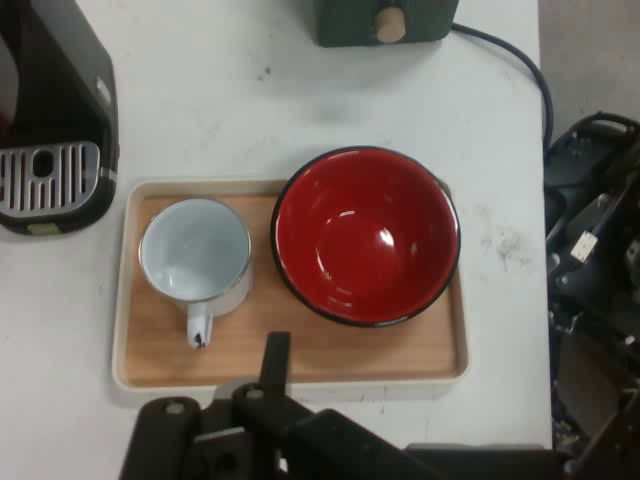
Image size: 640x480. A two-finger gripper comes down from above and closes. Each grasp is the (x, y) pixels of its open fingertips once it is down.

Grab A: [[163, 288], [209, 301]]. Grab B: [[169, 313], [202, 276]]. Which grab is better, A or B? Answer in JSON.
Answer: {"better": "B", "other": "too_narrow"}

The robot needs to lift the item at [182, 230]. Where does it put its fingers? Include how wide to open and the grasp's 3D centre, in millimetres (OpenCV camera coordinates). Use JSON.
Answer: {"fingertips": [[136, 261], [230, 203]], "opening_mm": 90, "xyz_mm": [-113, -6, 502]}

